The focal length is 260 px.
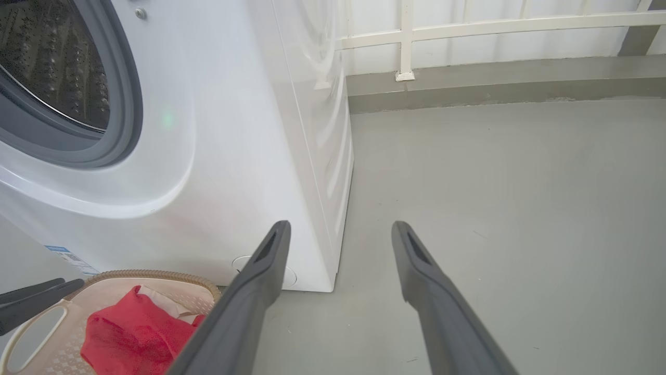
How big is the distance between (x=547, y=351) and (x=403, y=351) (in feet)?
0.673

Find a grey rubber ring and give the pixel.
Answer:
(78,151)

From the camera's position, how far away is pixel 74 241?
45.4 centimetres

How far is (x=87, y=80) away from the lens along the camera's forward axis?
53.1cm

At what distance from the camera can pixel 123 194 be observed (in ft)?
1.190

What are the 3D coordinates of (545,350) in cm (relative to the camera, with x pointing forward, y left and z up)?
(36.0, -30.9, -20.8)

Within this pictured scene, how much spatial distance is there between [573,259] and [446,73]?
83.7 cm

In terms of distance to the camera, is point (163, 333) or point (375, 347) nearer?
point (163, 333)

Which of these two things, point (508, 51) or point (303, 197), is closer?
point (303, 197)

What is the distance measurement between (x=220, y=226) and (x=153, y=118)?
15.1cm

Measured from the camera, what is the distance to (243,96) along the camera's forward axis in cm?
22.1

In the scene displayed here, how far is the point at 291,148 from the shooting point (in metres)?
0.255

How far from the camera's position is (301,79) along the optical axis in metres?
0.278

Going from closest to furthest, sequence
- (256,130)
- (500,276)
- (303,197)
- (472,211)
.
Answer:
(256,130) → (303,197) → (500,276) → (472,211)

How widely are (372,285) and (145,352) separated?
35.9 cm

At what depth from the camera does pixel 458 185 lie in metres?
0.635

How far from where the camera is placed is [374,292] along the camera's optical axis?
465mm

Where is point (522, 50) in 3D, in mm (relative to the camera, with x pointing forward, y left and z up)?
(997, -759, 630)
